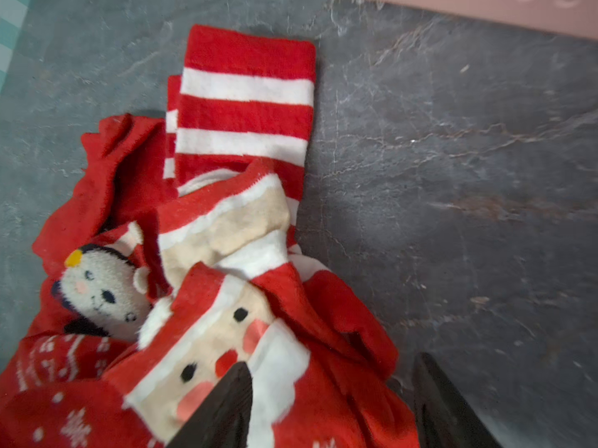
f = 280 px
<question>camera to point x=367, y=141 distance pls</question>
<answer>About 5.9 inches.</answer>
<question>From where the camera is, is point x=23, y=262 the more distant one compared to point x=381, y=366?</question>
<answer>yep</answer>
<question>What distance is point x=63, y=197 from the camera at?</question>
<answer>Around 10.9 inches.</answer>
<question>how about point x=498, y=86, is it farther than 2.1 inches from the camera</question>
<answer>yep</answer>
<question>How far is it from point x=23, y=262 over to point x=576, y=435?</question>
<answer>My estimate is 16.3 inches.</answer>
<question>How far is it from point x=381, y=366 over to point x=215, y=311?</question>
<answer>Looks like 3.1 inches.</answer>
